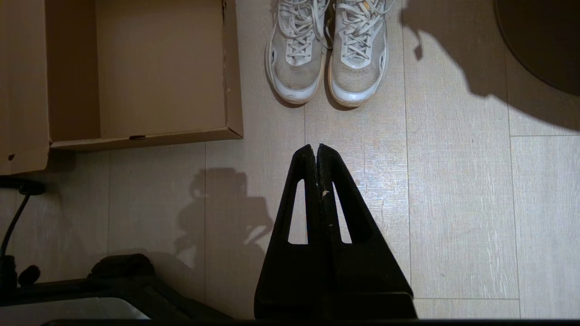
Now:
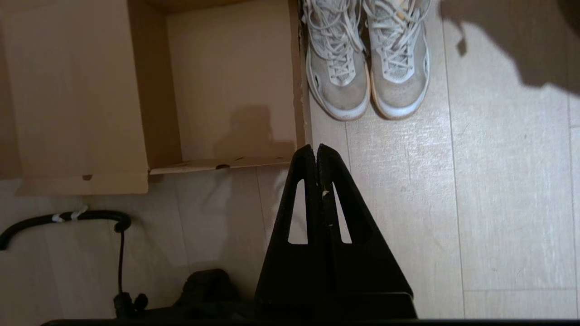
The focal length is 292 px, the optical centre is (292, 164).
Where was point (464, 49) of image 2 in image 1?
[420, 54]
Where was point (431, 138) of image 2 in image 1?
[387, 133]
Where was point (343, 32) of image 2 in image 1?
[309, 15]
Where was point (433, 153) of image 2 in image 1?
[389, 148]
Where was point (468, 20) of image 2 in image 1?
[424, 30]
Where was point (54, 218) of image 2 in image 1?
out of view
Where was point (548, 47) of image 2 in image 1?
[490, 63]
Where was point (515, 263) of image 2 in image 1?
[463, 270]
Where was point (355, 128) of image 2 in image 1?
[313, 115]
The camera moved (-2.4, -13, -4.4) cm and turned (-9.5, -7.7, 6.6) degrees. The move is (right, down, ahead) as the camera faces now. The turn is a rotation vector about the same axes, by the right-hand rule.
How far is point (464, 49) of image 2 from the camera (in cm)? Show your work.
Match in image 1: (420, 54)
Lens distortion: small
Corrected for the turn = (420, 54) rotated by (9.5, 7.7, -6.6) degrees = (465, -36)
Disparity in y = -36 − 49 = -85 px
Pixels from centre = -36 − 164 = -200 px
Depth = (focal length × move down − pixels from centre × move ahead) / disparity = (292 × (-13) − (-200) × (-4.4)) / (-85) = (-3796 − 880) / (-85) = -4676 / (-85) = 55.0 cm
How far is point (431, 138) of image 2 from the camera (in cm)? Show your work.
Match in image 1: (387, 133)
Lens distortion: small
Corrected for the turn = (387, 133) rotated by (9.5, 7.7, -6.6) degrees = (430, 65)
Disparity in y = 65 − 138 = -73 px
Pixels from centre = 65 − 164 = -99 px
Depth = (focal length × move down − pixels from centre × move ahead) / disparity = (292 × (-13) − (-99) × (-4.4)) / (-73) = (-3796 − 435.6) / (-73) = -4231.6 / (-73) = 58.0 cm
